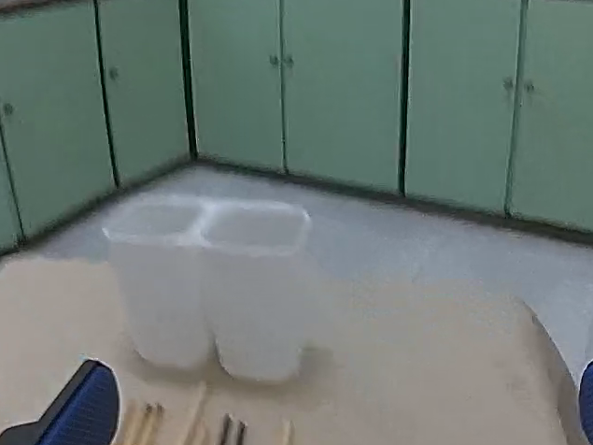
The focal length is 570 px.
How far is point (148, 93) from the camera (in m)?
2.061
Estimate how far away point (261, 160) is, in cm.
220.7
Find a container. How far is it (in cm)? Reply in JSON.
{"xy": [159, 279], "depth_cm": 40.1}
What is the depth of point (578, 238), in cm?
171.5
